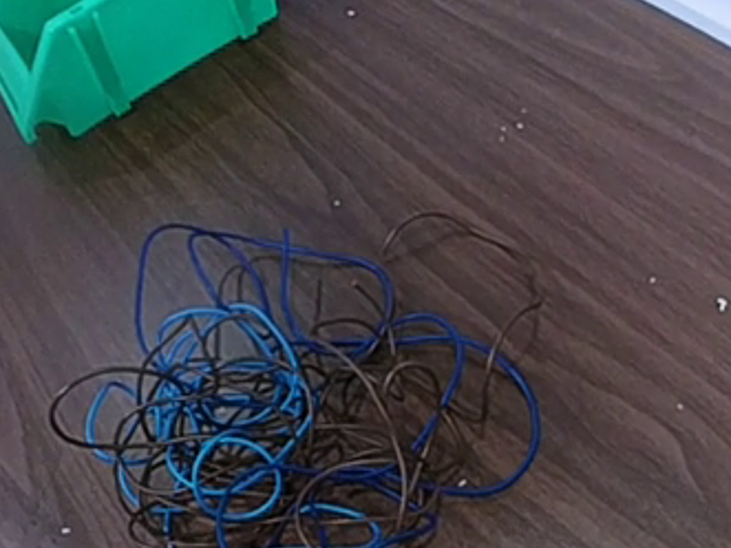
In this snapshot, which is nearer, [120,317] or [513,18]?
[120,317]

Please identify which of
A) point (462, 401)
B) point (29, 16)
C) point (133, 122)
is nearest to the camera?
point (462, 401)

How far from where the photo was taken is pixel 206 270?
344 mm

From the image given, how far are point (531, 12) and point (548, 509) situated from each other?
297mm

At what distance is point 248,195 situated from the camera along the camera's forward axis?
36.8 centimetres

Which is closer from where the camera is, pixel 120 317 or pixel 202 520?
pixel 202 520

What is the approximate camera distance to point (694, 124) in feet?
1.172

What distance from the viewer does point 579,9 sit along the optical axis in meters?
0.421

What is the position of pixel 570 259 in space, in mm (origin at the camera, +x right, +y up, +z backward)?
(89, 7, -319)

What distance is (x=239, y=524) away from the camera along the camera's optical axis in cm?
27.0

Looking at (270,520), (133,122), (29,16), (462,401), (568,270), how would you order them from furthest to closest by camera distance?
(29,16) > (133,122) > (568,270) > (462,401) > (270,520)

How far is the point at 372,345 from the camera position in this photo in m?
0.306

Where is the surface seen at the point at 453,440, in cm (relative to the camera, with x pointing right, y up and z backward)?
(3.3, -6.4, -28.0)

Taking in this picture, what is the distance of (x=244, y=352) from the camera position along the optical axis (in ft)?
1.034

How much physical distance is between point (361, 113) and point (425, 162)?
0.168 feet

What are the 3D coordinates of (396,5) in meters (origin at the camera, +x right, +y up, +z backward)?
(0.016, 0.166, -0.444)

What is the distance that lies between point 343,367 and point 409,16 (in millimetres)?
239

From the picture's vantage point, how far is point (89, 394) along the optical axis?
12.42 inches

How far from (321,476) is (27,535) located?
5.31 inches

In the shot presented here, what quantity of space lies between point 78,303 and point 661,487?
272 mm

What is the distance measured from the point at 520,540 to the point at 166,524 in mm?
135

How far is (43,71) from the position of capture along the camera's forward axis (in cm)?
36.4

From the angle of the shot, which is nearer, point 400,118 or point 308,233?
point 308,233
